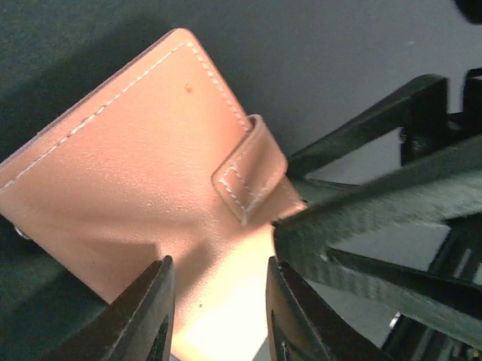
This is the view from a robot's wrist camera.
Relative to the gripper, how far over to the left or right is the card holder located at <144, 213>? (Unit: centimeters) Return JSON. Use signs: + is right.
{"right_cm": -2.2}

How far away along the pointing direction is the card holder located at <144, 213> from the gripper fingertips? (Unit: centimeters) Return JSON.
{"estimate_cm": 0.6}

